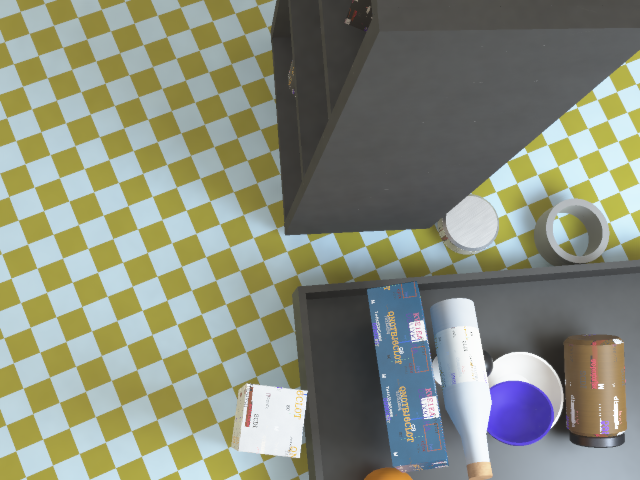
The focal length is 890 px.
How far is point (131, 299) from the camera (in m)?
1.229
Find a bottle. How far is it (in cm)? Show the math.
Location: (464, 379)
Edge pixels: (443, 393), (488, 385)
Apparent span = √((488 − 443)² + (393 − 385)²) = 46 px
Real span ≈ 5.8 cm
Depth = focal length × real span ÷ apparent span = 890 × 5.8 ÷ 46 = 112.2 cm
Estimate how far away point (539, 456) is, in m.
1.259
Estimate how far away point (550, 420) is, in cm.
118.0
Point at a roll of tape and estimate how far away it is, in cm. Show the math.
Location: (589, 221)
Edge pixels: (534, 234), (608, 229)
Apparent span = √((608 − 534)² + (234 − 229)²) = 74 px
Real span ≈ 10.7 cm
Depth = focal length × real span ÷ apparent span = 890 × 10.7 ÷ 74 = 128.7 cm
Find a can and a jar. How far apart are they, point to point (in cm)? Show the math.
Can: at (469, 225), depth ≈ 128.1 cm
Jar: at (595, 390), depth ≈ 119.9 cm
Difference across the image ≈ 27.3 cm
Depth difference = 128.1 − 119.9 = 8.2 cm
Distance = √(difference across the image² + depth difference²) = √(27.3² + 8.2²) = 28.5 cm
